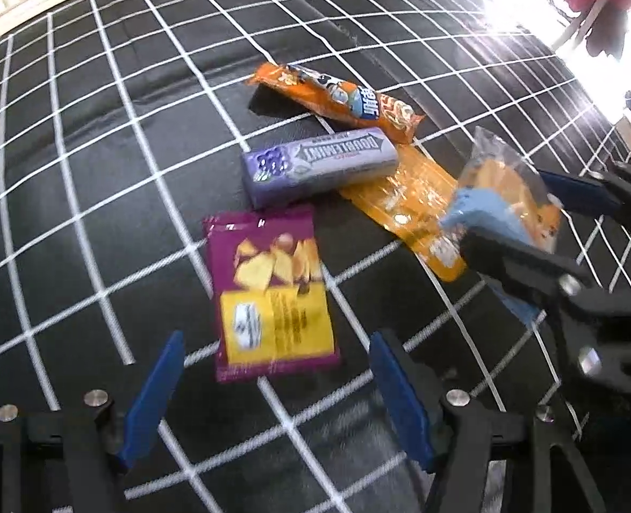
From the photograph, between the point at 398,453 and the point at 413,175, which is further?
the point at 413,175

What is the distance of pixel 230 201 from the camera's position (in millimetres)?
157

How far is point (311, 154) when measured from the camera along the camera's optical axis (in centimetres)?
15.0

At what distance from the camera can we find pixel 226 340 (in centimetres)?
13.0

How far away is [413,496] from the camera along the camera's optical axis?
0.422ft

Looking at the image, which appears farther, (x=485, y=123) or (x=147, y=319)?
(x=485, y=123)

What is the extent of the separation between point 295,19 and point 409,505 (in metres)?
0.337

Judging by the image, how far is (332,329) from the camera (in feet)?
0.483

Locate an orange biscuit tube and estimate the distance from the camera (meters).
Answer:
(339, 98), 0.171 meters

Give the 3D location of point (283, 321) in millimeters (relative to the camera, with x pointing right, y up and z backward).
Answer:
(-13, -28, -137)

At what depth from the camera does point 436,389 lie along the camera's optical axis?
0.082 meters

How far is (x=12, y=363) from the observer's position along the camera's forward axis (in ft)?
0.349

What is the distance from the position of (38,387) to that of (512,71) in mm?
465

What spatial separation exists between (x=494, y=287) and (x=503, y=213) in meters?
0.038

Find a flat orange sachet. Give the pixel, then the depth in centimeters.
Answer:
[409,211], 17.0 centimeters

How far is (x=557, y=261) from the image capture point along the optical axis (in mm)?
87

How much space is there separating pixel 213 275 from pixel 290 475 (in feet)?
0.318

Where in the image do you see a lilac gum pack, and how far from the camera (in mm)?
[317, 166], 148 mm

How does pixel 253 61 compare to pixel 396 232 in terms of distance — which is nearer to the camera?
pixel 396 232

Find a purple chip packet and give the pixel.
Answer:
(270, 297)

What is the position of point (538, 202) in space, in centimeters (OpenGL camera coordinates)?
(10.1, 2.2, -12.2)
